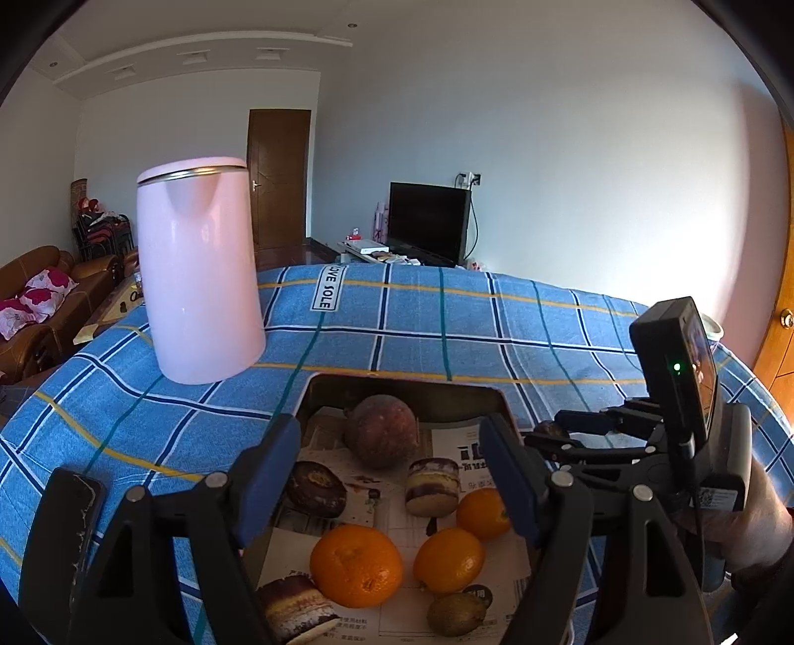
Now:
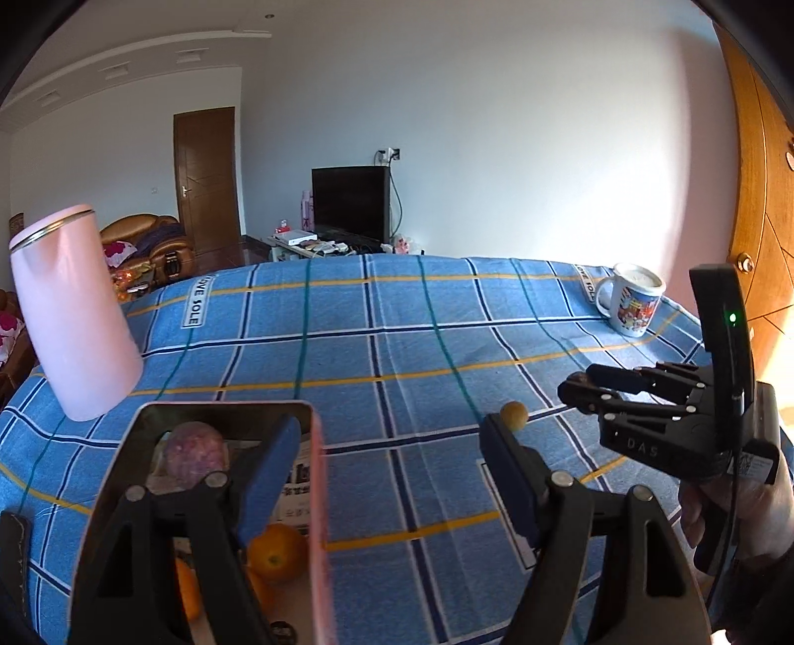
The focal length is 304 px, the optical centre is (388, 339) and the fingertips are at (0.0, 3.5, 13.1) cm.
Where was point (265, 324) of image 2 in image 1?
[403, 319]
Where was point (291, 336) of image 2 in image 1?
[430, 334]
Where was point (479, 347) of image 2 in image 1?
[585, 366]
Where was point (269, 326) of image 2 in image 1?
[407, 322]
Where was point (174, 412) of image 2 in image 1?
[343, 386]
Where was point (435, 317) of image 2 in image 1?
[549, 337]
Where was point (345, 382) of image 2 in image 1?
[490, 381]
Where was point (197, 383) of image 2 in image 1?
[341, 364]
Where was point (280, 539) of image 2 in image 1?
[499, 500]
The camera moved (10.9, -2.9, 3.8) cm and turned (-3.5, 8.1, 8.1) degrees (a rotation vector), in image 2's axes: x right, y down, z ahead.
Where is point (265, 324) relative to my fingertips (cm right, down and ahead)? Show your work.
In image 1: (403, 319)
Lens distortion: too large to triangulate
Depth by eye ≈ 34.7 cm
Right of the camera ≈ -14.9 cm
Down from the camera ≈ -1.9 cm
From the fingertips = (right, down, depth) − fingertips = (-14.9, -1.9, 34.7) − (0.0, 3.5, 13.1) = (-14.9, -5.4, 21.6) cm
Between the fingers? no
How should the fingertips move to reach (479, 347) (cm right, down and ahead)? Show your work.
In image 1: (585, 366)
Lens distortion: too large to triangulate
Depth by eye ≈ 34.4 cm
Right of the camera ≈ 10.6 cm
Down from the camera ≈ 0.9 cm
From the fingertips = (right, down, depth) − fingertips = (10.6, 0.9, 34.4) − (0.0, 3.5, 13.1) = (10.6, -2.6, 21.3) cm
Between the fingers? no
